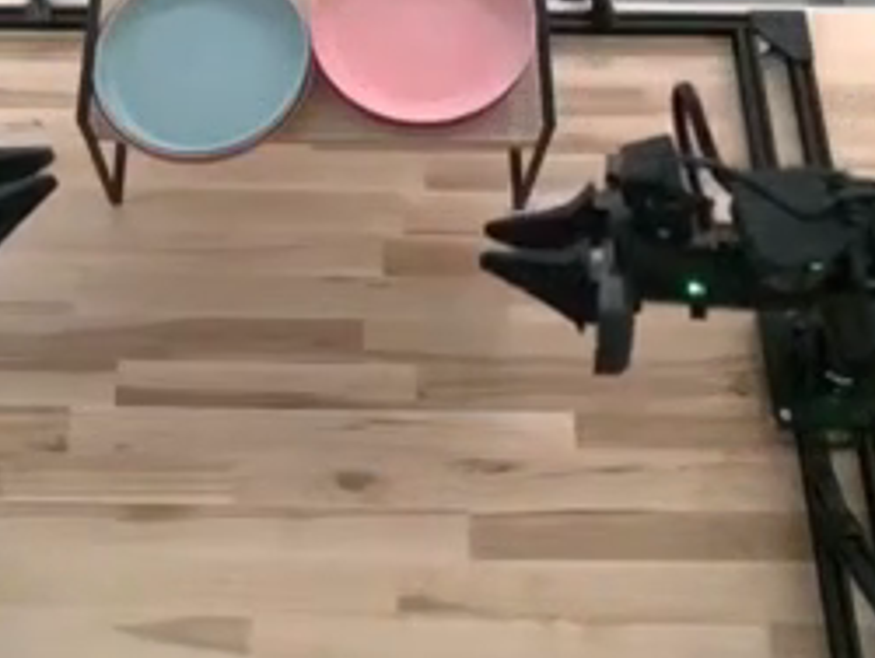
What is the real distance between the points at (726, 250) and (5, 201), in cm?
46.2
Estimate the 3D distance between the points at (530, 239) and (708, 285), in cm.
12.2
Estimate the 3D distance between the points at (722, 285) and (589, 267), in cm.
8.7
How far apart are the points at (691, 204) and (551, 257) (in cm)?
9.8
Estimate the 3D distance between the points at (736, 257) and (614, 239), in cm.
8.0
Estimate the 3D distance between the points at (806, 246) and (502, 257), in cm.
18.9
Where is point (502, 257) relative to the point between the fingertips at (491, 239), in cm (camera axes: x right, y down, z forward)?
0.3, 1.1, -2.1
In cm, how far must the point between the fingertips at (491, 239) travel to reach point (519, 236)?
2.4
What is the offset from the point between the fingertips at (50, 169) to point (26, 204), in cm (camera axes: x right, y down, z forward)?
-1.4, 2.4, -1.1
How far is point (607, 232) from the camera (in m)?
0.754
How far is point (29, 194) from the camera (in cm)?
74.6
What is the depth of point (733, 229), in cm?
70.2
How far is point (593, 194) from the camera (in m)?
0.745
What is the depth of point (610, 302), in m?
0.647
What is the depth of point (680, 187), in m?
0.662
